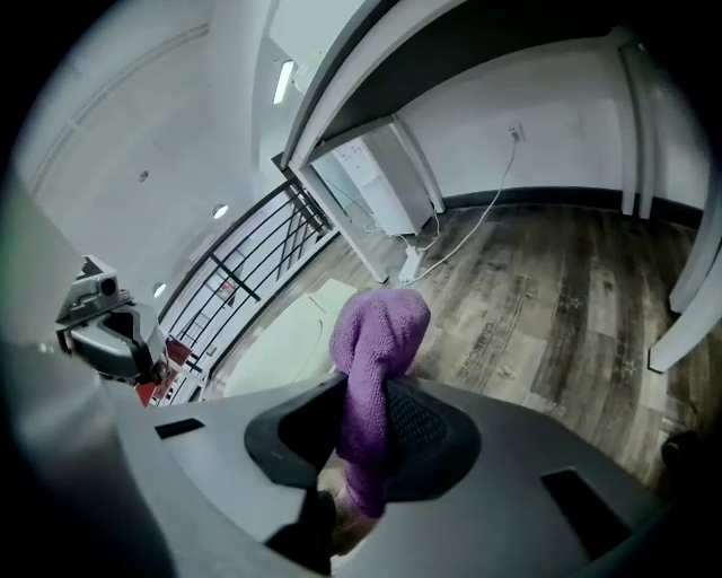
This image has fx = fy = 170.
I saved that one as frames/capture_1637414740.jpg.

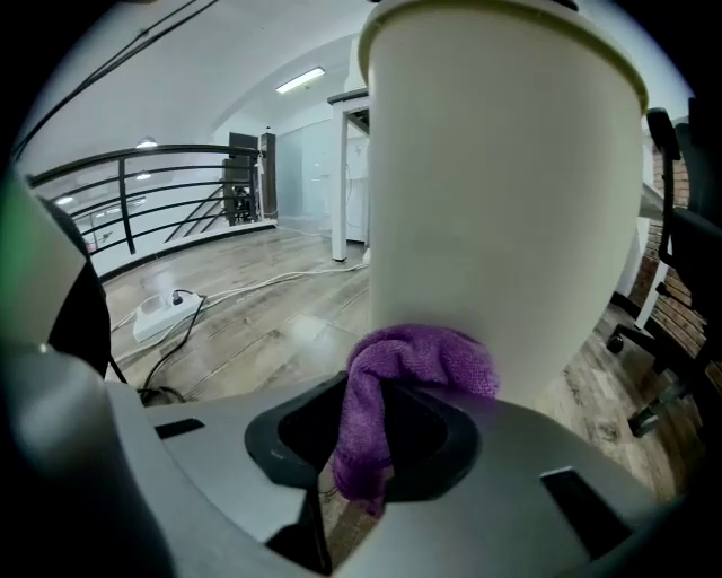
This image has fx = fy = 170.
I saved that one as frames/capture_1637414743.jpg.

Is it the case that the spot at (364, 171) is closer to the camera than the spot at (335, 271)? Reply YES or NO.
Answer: NO.
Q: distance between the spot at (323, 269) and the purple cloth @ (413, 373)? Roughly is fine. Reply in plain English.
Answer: The distance of the spot at (323, 269) from the purple cloth @ (413, 373) is about 0.66 metres.
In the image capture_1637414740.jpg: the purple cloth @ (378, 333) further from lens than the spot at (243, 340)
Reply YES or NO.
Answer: NO.
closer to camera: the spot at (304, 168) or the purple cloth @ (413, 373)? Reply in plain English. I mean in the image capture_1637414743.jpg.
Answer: Out of the spot at (304, 168) and the purple cloth @ (413, 373), closest to the camera is the purple cloth @ (413, 373).
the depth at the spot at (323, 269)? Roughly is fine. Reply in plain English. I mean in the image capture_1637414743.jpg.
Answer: The estimated depth of the spot at (323, 269) from the camera is 0.71 metres.
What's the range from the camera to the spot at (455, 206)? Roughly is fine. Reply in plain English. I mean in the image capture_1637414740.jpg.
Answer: The distance from the camera to the spot at (455, 206) is 1.03 metres.
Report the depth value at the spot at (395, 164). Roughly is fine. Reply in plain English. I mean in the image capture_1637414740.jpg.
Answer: The estimated depth of the spot at (395, 164) from the camera is 0.88 metres.
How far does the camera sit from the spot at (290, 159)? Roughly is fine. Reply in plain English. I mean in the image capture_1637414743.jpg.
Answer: Looking through the camera, the spot at (290, 159) is about 3.50 metres away.
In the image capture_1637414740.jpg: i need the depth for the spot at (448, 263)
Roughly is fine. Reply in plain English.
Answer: Seen from the camera, the spot at (448, 263) lies at a depth of 0.74 metres.
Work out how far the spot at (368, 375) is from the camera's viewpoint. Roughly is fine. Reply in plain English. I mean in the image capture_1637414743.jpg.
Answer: Seen from the camera, the spot at (368, 375) lies at a depth of 0.09 metres.
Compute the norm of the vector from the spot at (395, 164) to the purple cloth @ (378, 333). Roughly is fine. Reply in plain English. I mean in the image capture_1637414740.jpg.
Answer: The spot at (395, 164) and the purple cloth @ (378, 333) sit about 1.12 metres from each other.
